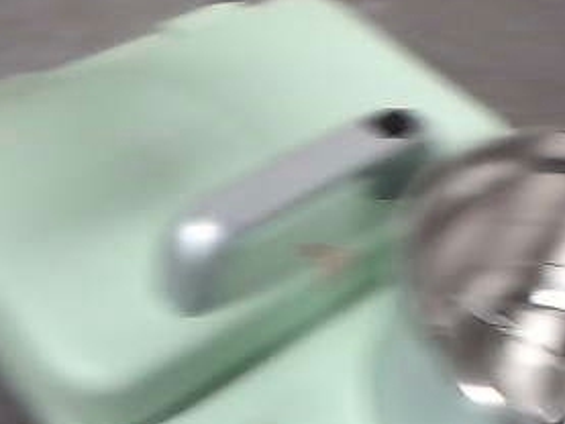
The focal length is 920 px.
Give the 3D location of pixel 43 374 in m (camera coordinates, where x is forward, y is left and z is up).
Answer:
(0.337, 0.087, -0.060)

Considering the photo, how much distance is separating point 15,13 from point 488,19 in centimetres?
33.5

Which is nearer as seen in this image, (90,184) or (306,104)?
(90,184)

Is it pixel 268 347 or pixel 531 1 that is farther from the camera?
pixel 531 1

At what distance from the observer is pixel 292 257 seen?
0.38 meters

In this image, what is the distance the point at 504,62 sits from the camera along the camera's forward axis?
0.64 meters

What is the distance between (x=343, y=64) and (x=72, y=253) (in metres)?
0.18

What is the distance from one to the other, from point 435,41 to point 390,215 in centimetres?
28.4

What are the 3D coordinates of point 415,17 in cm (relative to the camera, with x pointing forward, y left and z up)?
(67.1, -9.6, 14.2)

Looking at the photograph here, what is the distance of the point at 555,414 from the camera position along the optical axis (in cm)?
35.4

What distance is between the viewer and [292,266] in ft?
1.23

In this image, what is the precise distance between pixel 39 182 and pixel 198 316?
0.10 meters

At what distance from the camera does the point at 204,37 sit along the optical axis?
1.582 ft

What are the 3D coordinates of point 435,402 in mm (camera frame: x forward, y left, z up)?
(302, -51, -63)

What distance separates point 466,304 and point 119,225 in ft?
0.48

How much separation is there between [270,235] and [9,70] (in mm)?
282

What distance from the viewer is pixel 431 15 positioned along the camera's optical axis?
67.5 centimetres

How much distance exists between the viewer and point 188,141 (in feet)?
1.38

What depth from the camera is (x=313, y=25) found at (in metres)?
0.50

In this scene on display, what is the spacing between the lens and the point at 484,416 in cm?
28.1

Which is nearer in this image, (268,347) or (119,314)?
(119,314)

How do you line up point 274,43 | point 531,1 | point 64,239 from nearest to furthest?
point 64,239 → point 274,43 → point 531,1

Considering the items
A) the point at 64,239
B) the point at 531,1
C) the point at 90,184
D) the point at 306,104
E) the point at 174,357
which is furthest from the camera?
the point at 531,1
